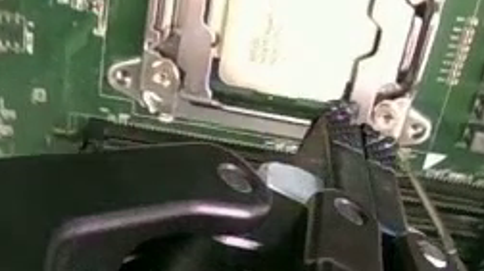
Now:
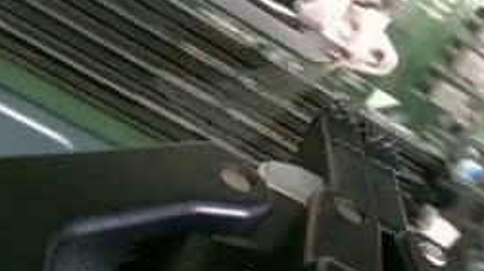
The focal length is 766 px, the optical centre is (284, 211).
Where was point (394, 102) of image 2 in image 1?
[443, 158]
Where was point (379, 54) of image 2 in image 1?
[416, 126]
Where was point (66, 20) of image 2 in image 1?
hidden
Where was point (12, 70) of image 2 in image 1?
hidden
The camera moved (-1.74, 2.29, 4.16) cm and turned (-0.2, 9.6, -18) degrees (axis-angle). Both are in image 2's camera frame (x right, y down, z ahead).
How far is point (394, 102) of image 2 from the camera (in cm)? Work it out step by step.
In image 1: (443, 158)
Lens distortion: small
Corrected for the turn = (443, 158) rotated by (0.2, -9.6, 18) degrees = (323, 187)
Shift in y = 187 − 102 = 85 px
Pixels from centre = 187 − 211 = -24 px
Depth = (focal length × move down − pixels from centre × move ahead) / shift = (766 × 2.29 − (-24) × 4.16) / 85 = (1754.14 − (-99.84)) / 85 = 1853.98 / 85 = 21.8 cm
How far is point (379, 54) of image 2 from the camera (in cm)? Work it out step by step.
In image 1: (416, 126)
Lens distortion: small
Corrected for the turn = (416, 126) rotated by (0.2, -9.6, 18) degrees = (308, 149)
Shift in y = 149 − 54 = 95 px
Pixels from centre = 149 − 211 = -62 px
Depth = (focal length × move down − pixels from centre × move ahead) / shift = (766 × 2.29 − (-62) × 4.16) / 95 = (1754.14 − (-257.92)) / 95 = 2012.06 / 95 = 21.2 cm
